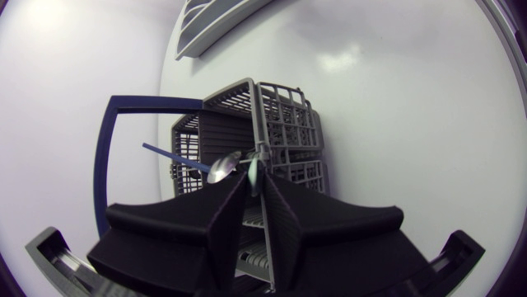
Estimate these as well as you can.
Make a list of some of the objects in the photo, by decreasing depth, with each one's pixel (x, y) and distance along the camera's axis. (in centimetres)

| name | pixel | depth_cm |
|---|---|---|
| blue plastic handle utensil | [203, 167] | 16.1 |
| gray plastic cutlery basket | [277, 122] | 13.8 |

